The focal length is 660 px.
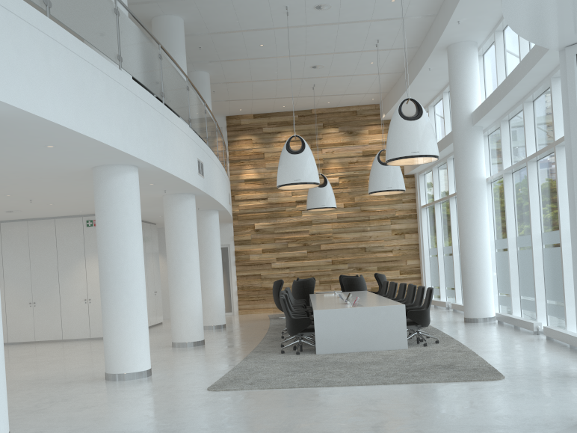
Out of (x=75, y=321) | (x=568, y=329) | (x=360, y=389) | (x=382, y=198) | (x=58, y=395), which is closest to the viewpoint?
(x=360, y=389)

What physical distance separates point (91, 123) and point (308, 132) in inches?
593

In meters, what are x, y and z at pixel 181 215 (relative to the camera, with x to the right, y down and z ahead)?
(-2.14, -0.03, 13.37)

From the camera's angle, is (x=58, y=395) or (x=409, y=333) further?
(x=409, y=333)

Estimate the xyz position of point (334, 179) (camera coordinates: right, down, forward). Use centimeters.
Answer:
(153, -123, 2224)

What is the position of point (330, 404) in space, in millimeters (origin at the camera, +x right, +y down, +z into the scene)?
(442, 1966, 6798)

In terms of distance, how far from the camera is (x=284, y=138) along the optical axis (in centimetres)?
2245

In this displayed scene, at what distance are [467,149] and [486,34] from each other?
2.42 meters

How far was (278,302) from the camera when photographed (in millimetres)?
18884

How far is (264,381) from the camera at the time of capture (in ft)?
27.5

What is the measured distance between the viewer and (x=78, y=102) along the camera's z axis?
7.48 metres

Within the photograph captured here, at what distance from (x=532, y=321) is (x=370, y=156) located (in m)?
11.1

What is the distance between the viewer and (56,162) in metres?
9.13

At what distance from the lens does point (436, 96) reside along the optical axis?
19.5m

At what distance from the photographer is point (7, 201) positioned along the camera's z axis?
12894 mm

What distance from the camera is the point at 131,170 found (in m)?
9.70

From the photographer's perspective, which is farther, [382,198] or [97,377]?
[382,198]

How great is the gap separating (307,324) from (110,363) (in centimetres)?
327

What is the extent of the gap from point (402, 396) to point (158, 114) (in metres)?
5.81

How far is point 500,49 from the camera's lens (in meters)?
14.1

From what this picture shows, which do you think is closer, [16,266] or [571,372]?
[571,372]

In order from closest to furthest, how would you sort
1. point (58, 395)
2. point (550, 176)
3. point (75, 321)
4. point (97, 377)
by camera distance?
point (58, 395) → point (97, 377) → point (550, 176) → point (75, 321)

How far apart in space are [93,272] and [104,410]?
30.9 feet
